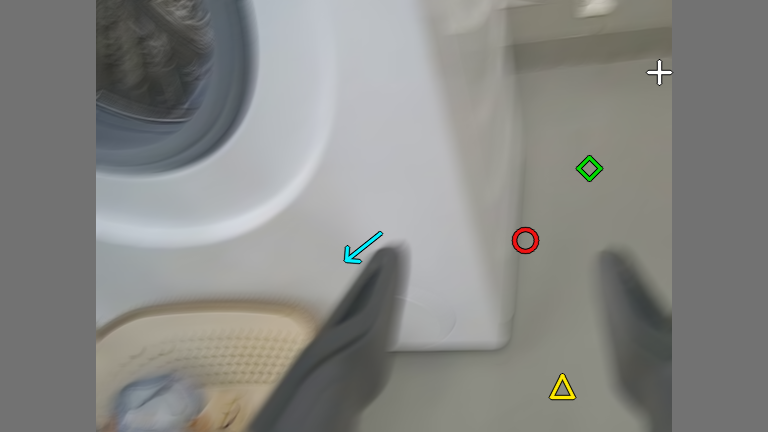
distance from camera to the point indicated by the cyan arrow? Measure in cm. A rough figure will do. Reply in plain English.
Roughly 48 cm.
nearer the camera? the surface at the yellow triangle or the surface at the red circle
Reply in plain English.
The surface at the yellow triangle, I think.
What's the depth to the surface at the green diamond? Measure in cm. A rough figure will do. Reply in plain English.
I'd estimate 72 cm.
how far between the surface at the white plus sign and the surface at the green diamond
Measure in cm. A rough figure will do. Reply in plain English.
Somewhere around 34 cm.
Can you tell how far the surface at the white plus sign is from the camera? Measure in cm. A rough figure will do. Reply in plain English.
Looks like 86 cm.
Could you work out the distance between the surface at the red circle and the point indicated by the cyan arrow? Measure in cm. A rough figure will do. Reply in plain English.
Somewhere around 29 cm.
